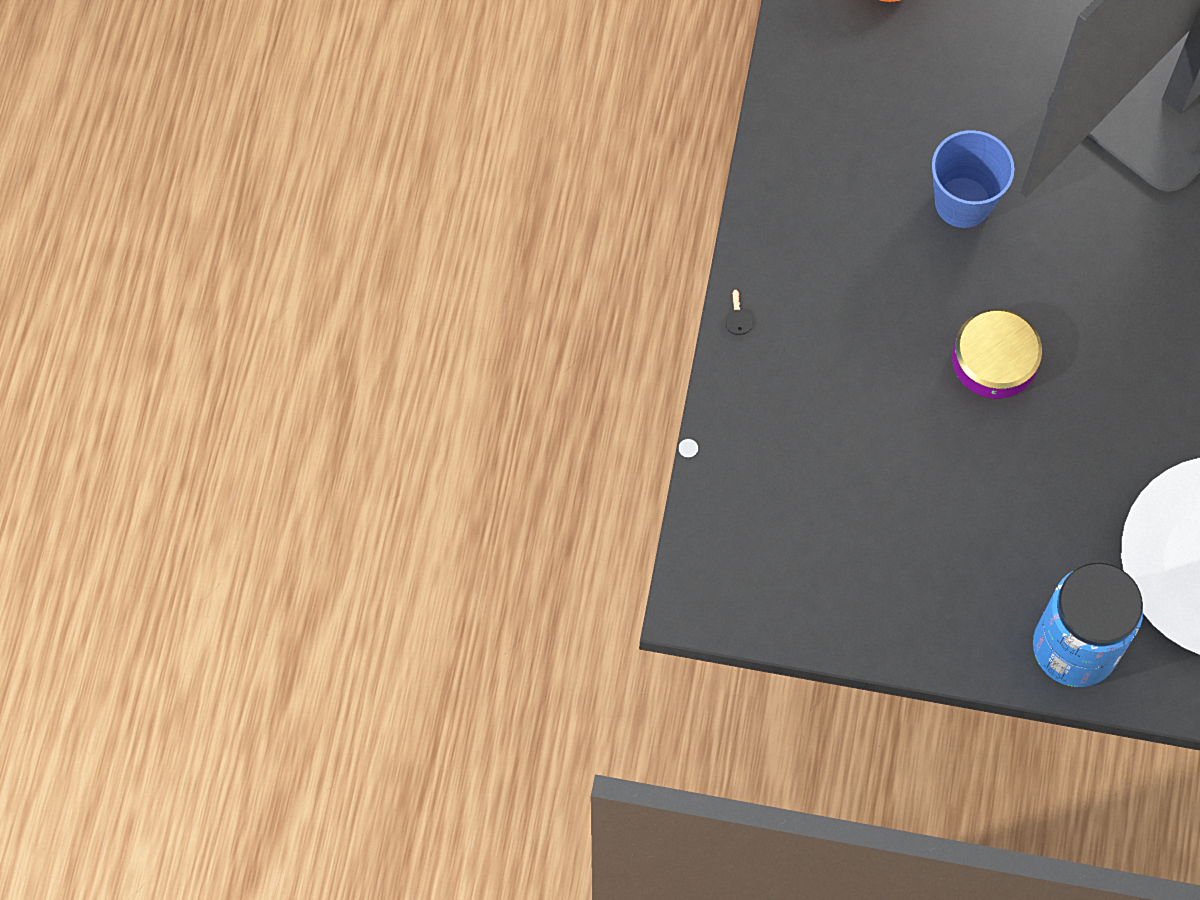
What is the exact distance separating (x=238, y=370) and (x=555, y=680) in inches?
22.66

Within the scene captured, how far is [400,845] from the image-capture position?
10.554 feet

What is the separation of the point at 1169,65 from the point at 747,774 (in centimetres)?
100.0

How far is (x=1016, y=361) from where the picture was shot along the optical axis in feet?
8.668

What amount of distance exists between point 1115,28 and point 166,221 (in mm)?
1522

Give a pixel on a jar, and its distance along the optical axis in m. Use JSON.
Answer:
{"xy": [1088, 624], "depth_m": 2.435}

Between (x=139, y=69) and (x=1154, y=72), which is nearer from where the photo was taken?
(x=1154, y=72)

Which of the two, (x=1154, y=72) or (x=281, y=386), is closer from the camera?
(x=1154, y=72)

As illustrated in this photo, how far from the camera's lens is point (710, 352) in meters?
2.684

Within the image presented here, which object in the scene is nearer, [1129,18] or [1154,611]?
[1129,18]

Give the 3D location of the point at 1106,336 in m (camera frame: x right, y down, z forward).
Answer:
(0.505, -0.113, 2.690)

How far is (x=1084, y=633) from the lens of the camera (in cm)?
243.2

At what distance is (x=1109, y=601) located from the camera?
244.3 centimetres

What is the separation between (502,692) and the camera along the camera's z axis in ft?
10.773

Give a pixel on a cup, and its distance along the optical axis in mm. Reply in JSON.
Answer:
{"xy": [970, 177], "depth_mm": 2744}

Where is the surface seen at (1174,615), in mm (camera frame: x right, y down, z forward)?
(548, 158, 2574)

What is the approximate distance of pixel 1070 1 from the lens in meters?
2.825

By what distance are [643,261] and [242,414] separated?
1.807 ft

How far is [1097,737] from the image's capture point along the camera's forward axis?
326.4cm
